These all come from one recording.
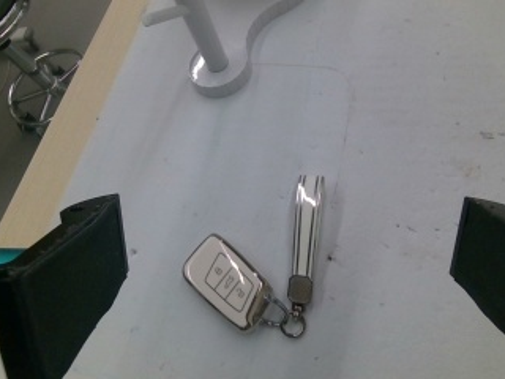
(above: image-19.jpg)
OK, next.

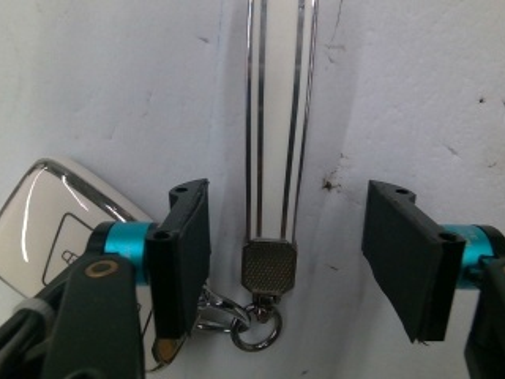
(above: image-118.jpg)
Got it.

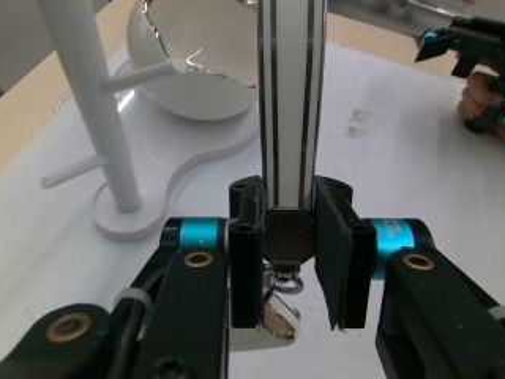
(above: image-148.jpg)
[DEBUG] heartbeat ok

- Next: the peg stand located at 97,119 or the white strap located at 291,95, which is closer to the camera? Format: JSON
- {"result": "white strap"}
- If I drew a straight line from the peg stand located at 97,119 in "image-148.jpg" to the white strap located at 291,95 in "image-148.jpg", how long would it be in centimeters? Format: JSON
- {"result_cm": 14.9}
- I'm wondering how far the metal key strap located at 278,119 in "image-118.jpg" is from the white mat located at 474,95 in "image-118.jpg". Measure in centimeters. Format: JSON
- {"result_cm": 5.8}
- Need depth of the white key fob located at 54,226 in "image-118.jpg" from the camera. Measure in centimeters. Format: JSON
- {"result_cm": 9.3}
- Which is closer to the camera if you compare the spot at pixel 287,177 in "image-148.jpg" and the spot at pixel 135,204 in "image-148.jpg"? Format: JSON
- {"result": "spot at pixel 287,177 in \"image-148.jpg\""}
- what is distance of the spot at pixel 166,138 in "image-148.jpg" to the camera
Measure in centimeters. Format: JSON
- {"result_cm": 32.4}
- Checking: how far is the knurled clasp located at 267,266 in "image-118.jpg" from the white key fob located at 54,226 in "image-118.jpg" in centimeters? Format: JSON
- {"result_cm": 6.0}
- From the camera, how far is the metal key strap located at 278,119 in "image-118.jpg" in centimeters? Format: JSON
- {"result_cm": 10.3}
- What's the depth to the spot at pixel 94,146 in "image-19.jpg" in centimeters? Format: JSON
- {"result_cm": 32.8}
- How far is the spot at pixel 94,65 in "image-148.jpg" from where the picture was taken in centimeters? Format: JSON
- {"result_cm": 16.6}
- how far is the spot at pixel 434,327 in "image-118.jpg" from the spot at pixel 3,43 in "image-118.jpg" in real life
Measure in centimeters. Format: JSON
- {"result_cm": 13.9}
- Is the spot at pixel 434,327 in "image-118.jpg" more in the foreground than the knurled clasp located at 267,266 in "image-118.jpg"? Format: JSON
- {"result": true}
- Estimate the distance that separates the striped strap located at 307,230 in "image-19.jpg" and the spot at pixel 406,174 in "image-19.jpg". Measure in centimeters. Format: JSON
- {"result_cm": 8.5}
